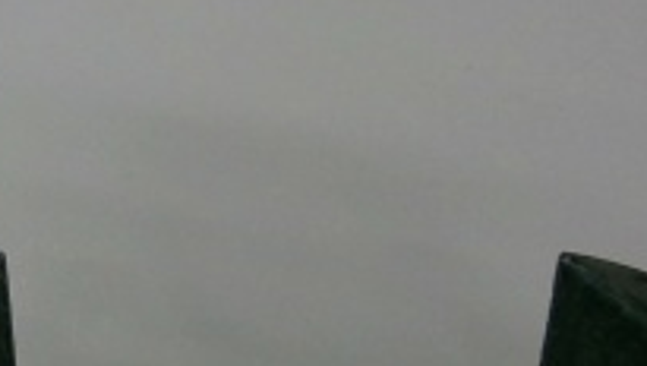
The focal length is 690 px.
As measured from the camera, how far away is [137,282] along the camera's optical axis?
130 millimetres

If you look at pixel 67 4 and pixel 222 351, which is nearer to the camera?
pixel 222 351

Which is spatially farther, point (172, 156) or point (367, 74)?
point (367, 74)

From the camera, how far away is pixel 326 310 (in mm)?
136

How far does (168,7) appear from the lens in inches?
7.33

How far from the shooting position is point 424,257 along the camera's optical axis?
5.91 inches

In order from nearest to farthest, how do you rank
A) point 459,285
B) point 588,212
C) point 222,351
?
point 222,351
point 459,285
point 588,212

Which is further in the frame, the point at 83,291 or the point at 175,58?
the point at 175,58

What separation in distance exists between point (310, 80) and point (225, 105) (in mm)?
25

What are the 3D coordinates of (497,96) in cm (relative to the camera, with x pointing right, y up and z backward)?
(4.4, 2.2, -19.0)

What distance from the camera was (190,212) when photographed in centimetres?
14.4

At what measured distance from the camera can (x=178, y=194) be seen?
0.480 feet

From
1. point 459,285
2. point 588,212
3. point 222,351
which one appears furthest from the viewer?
point 588,212

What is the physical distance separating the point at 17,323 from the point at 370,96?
0.10 metres

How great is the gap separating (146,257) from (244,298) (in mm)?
22

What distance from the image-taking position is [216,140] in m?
0.16

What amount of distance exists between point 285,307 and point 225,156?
41 millimetres

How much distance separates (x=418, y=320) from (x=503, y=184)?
1.82 inches

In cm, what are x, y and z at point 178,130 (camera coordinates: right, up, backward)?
(-3.4, 1.2, -15.8)

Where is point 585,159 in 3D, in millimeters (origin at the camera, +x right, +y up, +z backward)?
(63, 5, -181)

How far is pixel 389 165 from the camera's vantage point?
166 millimetres

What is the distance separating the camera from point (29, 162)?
143mm

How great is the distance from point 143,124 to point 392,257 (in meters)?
0.06
